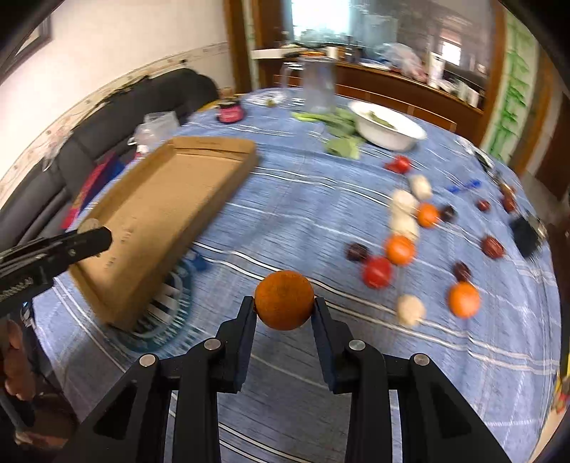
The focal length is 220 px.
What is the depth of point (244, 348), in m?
0.083
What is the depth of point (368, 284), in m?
0.190
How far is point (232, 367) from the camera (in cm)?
6.8
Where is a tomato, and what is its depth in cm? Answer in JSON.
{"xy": [377, 274], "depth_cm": 18.4}
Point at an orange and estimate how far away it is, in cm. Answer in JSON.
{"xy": [284, 295], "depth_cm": 11.1}
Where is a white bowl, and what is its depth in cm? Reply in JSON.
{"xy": [404, 137], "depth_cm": 29.7}
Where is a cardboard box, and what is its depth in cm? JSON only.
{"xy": [159, 208], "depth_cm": 28.1}
